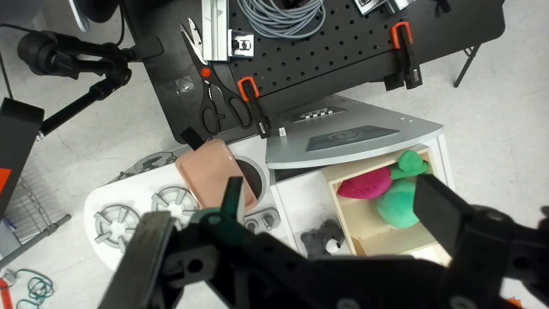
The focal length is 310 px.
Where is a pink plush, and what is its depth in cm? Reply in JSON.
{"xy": [365, 187], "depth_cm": 41.0}
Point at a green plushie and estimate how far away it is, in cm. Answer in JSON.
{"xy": [395, 201], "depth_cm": 41.3}
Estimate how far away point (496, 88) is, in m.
1.241
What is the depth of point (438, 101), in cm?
125.5
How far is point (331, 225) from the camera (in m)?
0.470
